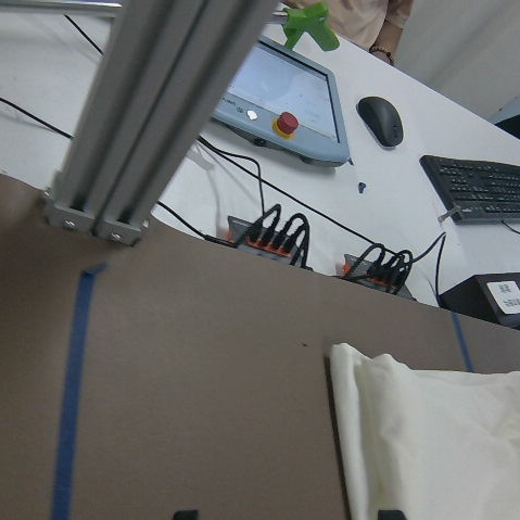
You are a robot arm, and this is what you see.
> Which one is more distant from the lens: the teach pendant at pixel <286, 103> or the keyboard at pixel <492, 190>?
the keyboard
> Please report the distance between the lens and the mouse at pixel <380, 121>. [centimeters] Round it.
90 centimeters
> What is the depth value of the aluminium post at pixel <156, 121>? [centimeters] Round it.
29 centimeters
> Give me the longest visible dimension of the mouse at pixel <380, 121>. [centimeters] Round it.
11 centimeters
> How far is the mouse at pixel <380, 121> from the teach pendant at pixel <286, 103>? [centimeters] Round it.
24 centimeters
